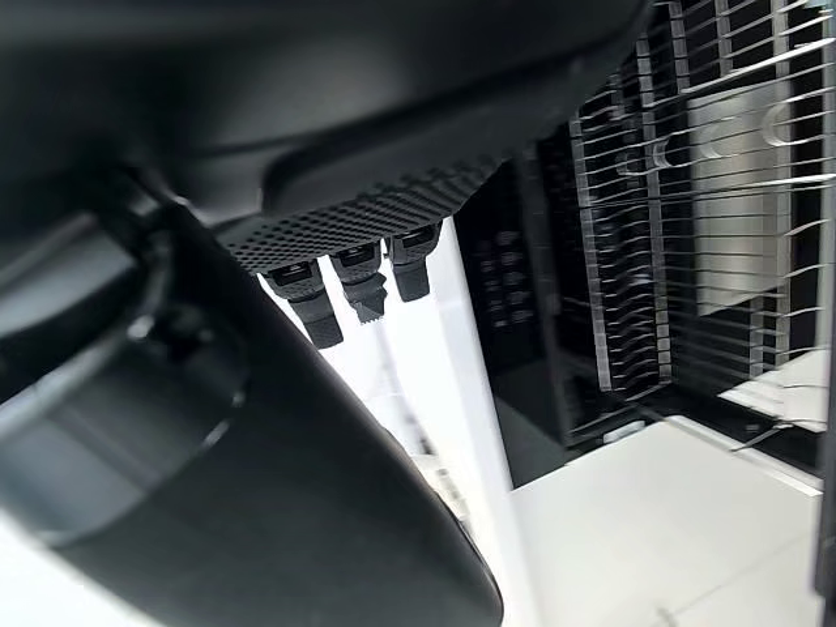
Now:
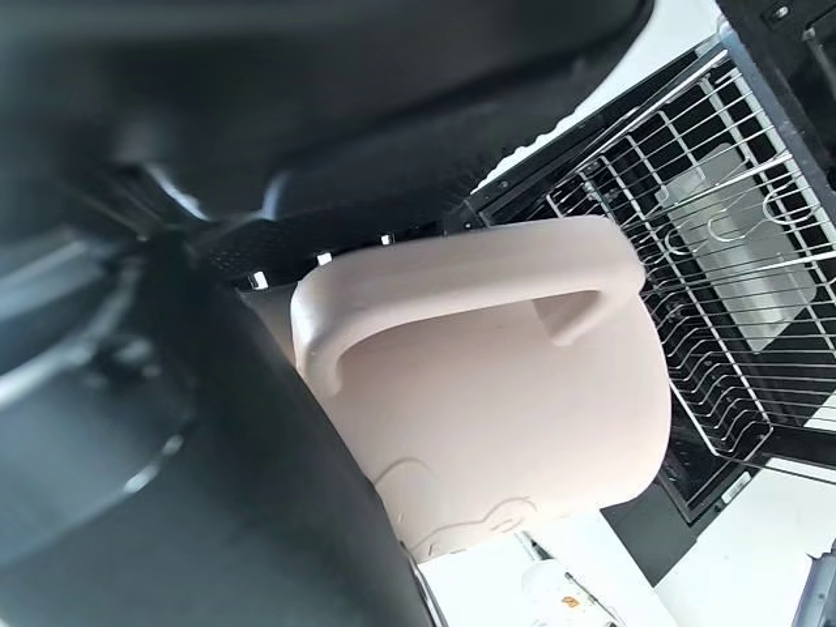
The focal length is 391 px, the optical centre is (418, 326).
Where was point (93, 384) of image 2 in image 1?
moved
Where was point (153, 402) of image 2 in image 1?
moved
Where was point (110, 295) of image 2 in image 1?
moved
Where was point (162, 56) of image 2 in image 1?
on the gripper
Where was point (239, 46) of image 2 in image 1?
on the gripper
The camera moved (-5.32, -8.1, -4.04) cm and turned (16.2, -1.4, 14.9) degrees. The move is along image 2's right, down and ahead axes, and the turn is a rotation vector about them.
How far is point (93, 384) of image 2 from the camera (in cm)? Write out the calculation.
Same point in image 1: it moved, so can't triangulate
Estimated depth: about 4.8 cm
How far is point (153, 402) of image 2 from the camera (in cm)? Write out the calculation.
Same point in image 1: it moved, so can't triangulate
Estimated depth: about 5.1 cm
